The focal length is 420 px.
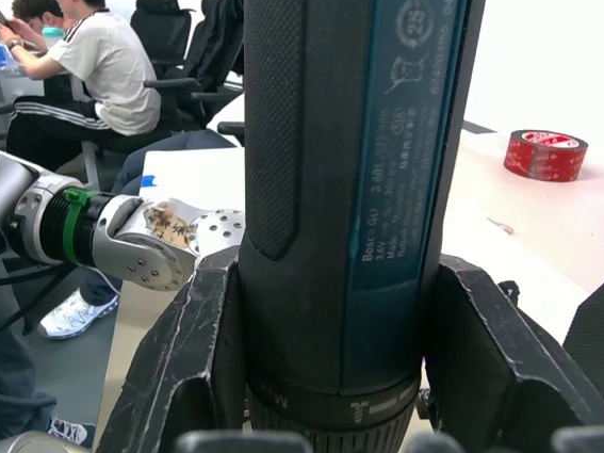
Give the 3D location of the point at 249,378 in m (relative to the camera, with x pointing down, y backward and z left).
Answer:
(0.029, -0.082, 0.010)

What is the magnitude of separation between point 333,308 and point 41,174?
31.9 cm

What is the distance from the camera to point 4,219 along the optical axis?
0.291 meters

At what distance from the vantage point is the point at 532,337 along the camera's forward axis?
61 millimetres

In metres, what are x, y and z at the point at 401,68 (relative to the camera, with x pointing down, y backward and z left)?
(-0.021, -0.056, -0.013)

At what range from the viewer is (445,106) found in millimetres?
60

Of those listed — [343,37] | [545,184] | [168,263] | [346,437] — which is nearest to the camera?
[343,37]

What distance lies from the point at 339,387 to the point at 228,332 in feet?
0.073

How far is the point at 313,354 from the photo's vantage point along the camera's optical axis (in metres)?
0.071

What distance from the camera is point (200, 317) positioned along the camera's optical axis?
0.064 m

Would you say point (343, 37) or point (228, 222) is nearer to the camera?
point (343, 37)

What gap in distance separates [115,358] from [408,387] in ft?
0.874

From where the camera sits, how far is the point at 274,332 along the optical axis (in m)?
0.073

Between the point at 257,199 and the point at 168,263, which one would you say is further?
the point at 168,263

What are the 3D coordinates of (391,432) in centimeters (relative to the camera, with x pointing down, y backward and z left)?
(3.9, -8.2, -1.7)

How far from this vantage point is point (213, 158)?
2.196ft

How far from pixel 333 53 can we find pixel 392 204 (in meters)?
0.022

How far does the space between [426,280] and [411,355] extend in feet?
0.051

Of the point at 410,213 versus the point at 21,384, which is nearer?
the point at 410,213

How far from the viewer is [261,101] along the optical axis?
6.1 centimetres

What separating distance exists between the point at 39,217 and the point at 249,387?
0.275m

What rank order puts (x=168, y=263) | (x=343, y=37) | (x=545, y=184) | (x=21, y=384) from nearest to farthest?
1. (x=343, y=37)
2. (x=168, y=263)
3. (x=545, y=184)
4. (x=21, y=384)

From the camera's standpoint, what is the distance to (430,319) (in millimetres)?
81
